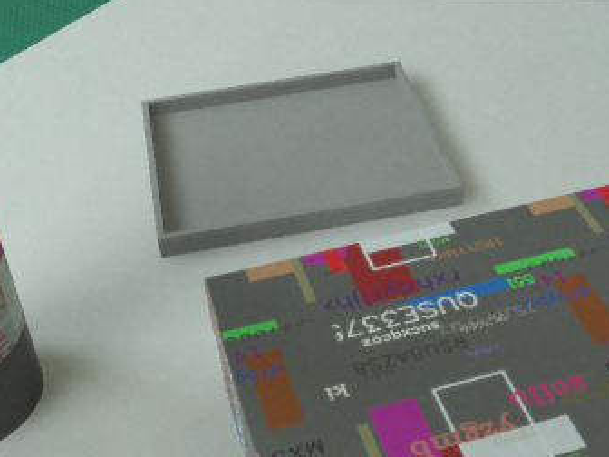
the spot at pixel 318,149 camera range: 26 in
the spot at pixel 367,126 camera range: 27 in
the spot at pixel 8,359 camera range: 20 in
the spot at pixel 557,84 camera range: 28 in
the spot at pixel 267,240 camera range: 24 in
the spot at pixel 444,445 camera range: 16 in
depth reading for the spot at pixel 29,220: 25 in
